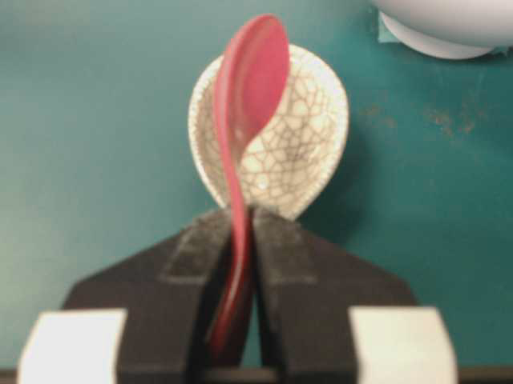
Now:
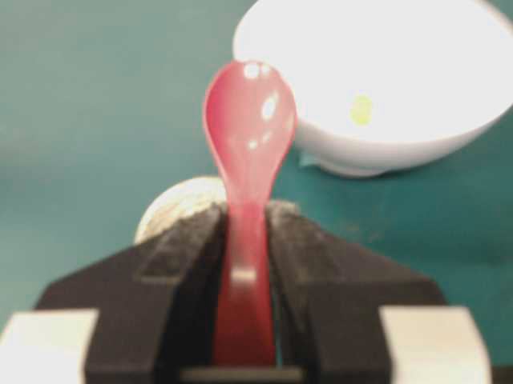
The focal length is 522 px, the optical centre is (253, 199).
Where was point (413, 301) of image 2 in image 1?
on the gripper
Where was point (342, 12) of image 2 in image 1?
out of view
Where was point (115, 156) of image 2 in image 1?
[158, 18]
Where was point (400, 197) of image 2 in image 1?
[500, 85]
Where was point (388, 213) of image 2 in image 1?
[485, 102]
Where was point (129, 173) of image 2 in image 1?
[175, 38]
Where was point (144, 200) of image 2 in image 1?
[194, 70]
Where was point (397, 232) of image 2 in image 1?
[496, 125]
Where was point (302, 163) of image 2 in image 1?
[381, 39]
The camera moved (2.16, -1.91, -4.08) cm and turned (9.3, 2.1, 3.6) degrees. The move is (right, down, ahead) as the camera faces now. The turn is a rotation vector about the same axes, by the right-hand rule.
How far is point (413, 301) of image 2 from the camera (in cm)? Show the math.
Match in image 1: it moves with the camera, so can't triangulate
Depth by eye ≈ 8.2 cm
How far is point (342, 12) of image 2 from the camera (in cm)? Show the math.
Match in image 1: out of view, so can't triangulate
Depth by eye ≈ 33.6 cm
